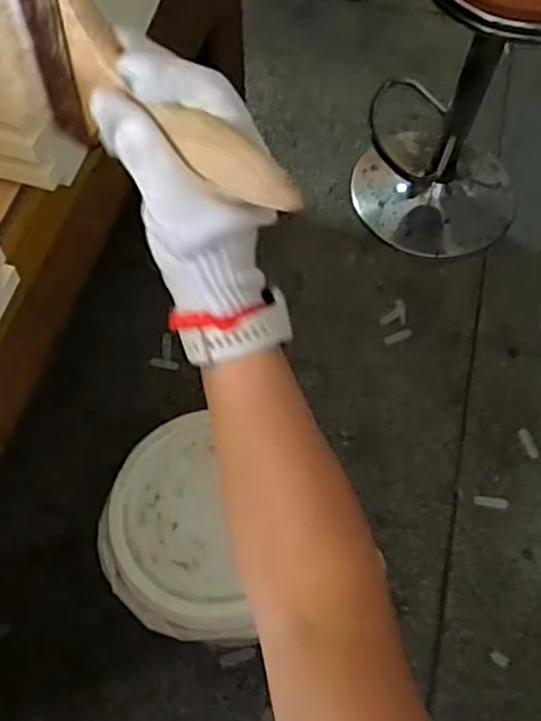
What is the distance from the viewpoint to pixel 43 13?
30.3cm

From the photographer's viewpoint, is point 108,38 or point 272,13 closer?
point 108,38

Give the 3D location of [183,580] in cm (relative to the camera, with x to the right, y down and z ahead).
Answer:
(-9.7, 24.4, 70.3)

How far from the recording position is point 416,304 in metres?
1.368

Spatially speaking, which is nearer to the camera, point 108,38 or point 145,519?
point 108,38

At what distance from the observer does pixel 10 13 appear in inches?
12.32

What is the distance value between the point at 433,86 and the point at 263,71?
1.547ft

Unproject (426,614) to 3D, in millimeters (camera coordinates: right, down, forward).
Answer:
(274, 448, 1127)

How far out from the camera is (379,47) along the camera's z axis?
1.796 metres

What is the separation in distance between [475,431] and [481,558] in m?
0.235

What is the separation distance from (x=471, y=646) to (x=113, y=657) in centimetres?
59.5

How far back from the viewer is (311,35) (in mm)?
1726

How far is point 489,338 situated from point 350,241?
0.365 m

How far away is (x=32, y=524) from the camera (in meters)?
1.109

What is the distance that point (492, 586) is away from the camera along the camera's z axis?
3.741 feet

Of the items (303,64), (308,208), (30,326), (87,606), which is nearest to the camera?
(30,326)

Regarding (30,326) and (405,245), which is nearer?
(30,326)

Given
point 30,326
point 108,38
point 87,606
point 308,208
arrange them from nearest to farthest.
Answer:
point 108,38 → point 30,326 → point 87,606 → point 308,208

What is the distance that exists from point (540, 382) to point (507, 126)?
2.074ft

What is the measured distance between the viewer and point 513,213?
4.834 ft

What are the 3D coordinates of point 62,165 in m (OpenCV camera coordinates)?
(-0.164, -0.152, 0.507)

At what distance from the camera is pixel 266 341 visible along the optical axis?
0.350 metres

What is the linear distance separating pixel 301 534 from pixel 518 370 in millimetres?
1080
